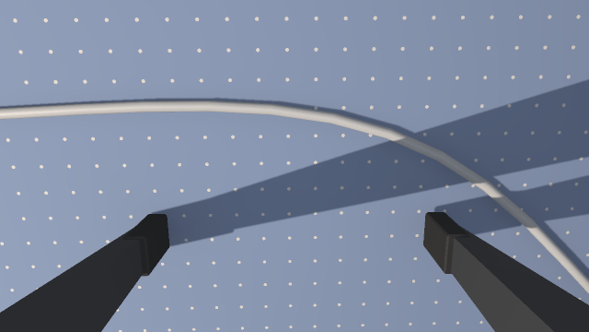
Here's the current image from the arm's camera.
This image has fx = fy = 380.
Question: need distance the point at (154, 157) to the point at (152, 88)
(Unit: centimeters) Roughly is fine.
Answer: 2 centimeters

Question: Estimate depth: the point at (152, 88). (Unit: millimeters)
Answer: 115 millimeters

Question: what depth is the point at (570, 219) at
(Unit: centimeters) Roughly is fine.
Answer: 13 centimeters

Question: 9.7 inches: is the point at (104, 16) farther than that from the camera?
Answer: Nope

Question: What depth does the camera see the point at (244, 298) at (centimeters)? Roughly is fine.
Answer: 13 centimeters

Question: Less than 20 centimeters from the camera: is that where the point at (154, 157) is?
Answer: Yep

